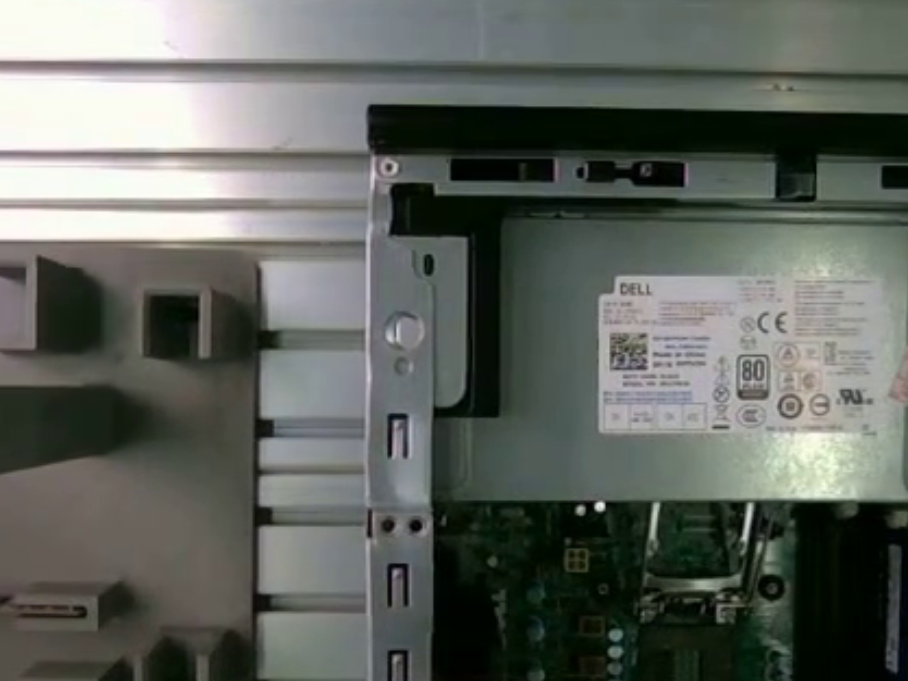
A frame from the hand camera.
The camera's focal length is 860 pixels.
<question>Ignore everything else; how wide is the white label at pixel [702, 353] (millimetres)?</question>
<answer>Something like 42 mm.</answer>
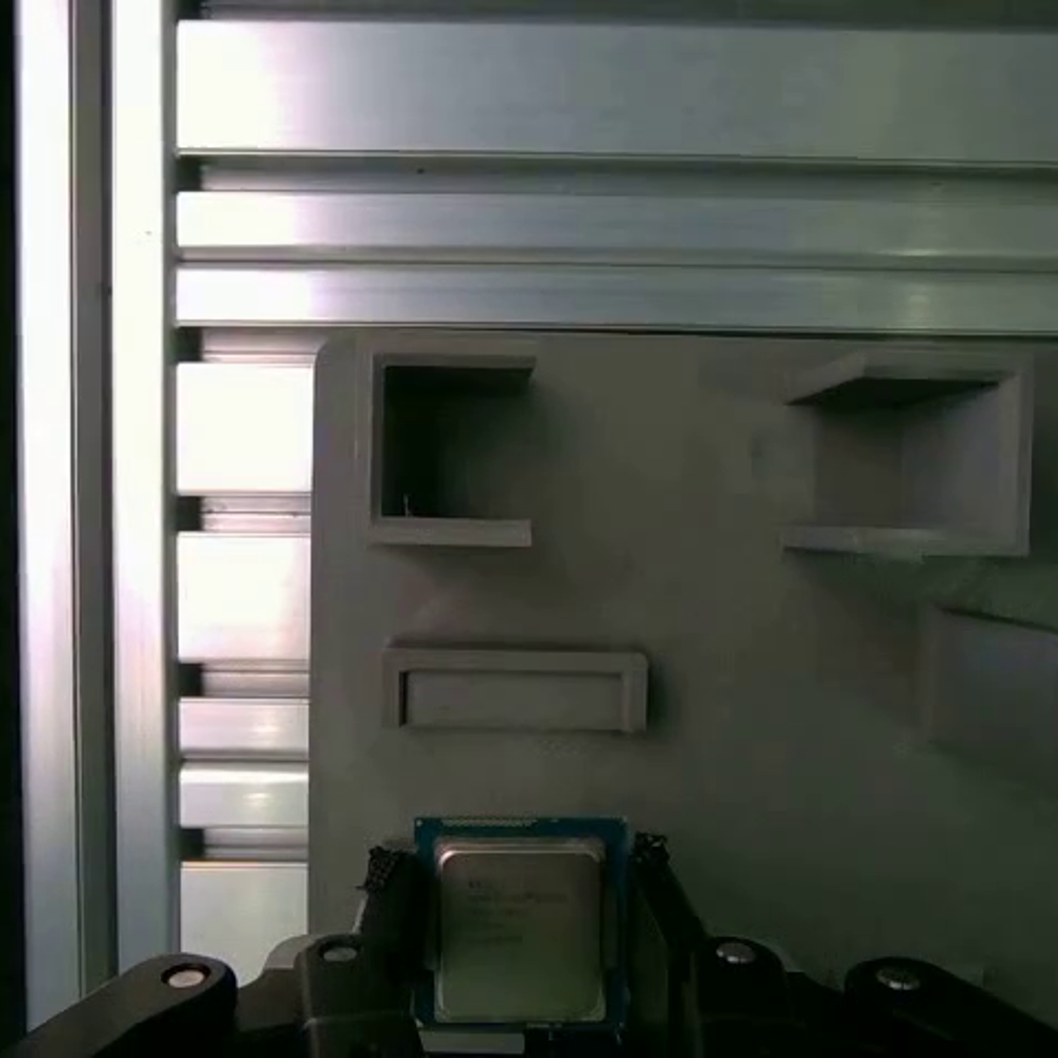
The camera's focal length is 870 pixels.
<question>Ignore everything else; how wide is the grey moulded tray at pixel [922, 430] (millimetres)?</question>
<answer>Something like 47 mm.</answer>
